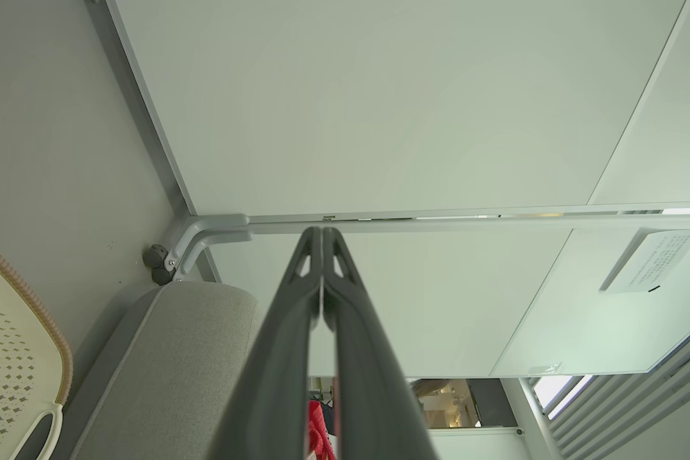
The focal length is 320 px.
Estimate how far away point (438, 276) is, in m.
1.075
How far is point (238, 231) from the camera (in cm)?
97.2
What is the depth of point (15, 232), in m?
0.489
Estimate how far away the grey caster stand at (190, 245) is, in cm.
86.6
